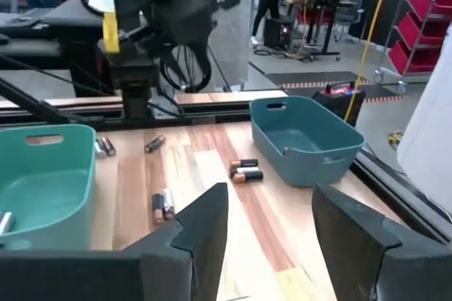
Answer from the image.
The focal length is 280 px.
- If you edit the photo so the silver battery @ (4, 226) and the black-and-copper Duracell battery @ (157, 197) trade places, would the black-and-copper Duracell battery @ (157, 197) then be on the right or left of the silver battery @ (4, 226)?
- Left
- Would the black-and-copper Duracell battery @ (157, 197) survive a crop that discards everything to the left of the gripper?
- No
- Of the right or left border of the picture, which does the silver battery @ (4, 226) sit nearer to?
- Left
